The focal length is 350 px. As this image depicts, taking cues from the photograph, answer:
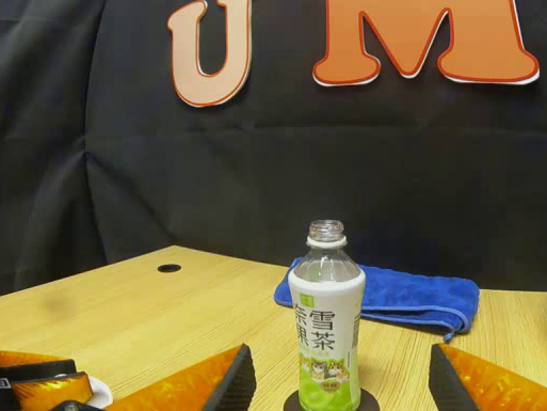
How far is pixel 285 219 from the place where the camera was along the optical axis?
65.7 centimetres

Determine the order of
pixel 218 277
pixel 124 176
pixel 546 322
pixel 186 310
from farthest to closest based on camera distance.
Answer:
pixel 124 176 → pixel 218 277 → pixel 186 310 → pixel 546 322

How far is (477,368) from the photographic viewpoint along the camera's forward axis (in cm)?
10.3

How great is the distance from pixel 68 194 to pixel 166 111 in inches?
18.59

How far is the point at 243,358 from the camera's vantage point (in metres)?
0.13

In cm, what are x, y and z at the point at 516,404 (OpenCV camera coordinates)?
(7.4, 7.5, 7.2)

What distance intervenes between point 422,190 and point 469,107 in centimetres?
16.3

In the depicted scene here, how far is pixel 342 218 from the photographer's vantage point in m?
0.58

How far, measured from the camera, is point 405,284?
0.46 m

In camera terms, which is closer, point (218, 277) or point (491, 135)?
point (491, 135)

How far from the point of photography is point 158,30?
0.78 metres

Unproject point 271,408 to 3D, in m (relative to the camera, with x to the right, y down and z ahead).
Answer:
(-0.013, 0.227, 0.287)

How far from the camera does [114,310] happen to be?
0.52m

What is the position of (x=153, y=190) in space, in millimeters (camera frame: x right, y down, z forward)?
(-323, -44, 875)

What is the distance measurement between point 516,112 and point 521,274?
290 millimetres

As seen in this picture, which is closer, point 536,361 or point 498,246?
point 536,361

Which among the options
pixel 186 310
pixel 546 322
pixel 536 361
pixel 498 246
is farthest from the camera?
pixel 186 310

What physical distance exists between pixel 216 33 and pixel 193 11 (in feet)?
0.44

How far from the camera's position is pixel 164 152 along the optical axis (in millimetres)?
816

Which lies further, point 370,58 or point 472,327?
point 370,58

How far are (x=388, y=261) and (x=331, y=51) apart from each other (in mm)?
416

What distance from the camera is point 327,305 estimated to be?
22.9 cm

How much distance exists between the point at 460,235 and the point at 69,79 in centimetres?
118.3
